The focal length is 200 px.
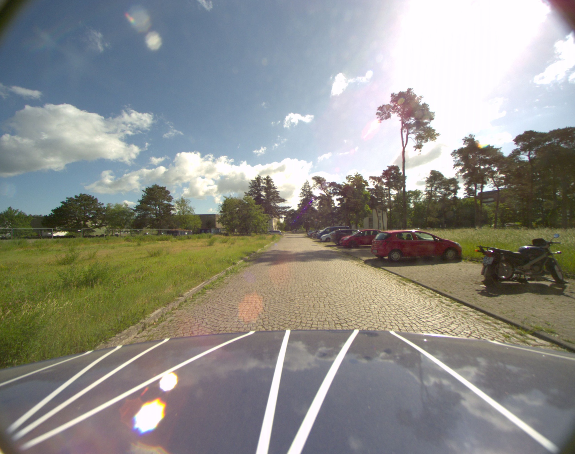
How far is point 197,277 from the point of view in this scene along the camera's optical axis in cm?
645

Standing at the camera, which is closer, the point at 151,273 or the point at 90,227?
the point at 151,273

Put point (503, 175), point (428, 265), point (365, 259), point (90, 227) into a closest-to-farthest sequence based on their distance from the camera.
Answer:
point (428, 265) < point (365, 259) < point (503, 175) < point (90, 227)

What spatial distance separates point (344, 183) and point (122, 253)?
6087 centimetres

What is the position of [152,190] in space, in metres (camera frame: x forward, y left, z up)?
(72.15, 48.48, 13.82)

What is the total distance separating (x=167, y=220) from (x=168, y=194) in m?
12.6

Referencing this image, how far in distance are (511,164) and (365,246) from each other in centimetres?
4530

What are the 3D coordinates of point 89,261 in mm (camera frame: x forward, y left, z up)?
(11146, 10982, -1782)

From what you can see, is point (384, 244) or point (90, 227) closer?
point (384, 244)

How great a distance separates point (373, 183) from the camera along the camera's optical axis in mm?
75574

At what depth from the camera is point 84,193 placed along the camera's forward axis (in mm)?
77275

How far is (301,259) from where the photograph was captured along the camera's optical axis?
11416 millimetres

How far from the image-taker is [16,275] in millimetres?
7675

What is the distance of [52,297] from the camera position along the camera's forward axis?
432cm

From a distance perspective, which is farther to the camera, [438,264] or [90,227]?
[90,227]

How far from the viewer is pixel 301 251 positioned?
1604 centimetres

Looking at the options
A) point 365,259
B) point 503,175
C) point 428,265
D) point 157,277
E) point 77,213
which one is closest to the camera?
point 157,277

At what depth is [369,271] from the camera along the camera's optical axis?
8514mm

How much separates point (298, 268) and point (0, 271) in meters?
11.9

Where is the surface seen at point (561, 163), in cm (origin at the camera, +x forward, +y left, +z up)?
(3389, -4584, 1104)

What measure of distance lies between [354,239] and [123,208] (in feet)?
299

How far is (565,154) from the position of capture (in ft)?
112

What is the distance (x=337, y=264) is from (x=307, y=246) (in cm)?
1112
